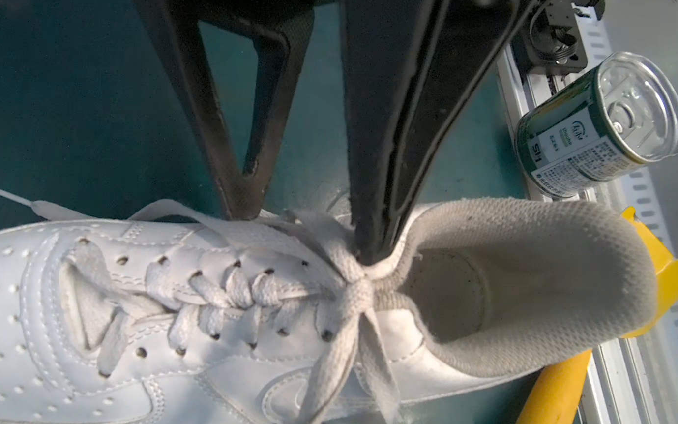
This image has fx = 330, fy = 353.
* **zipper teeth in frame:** No
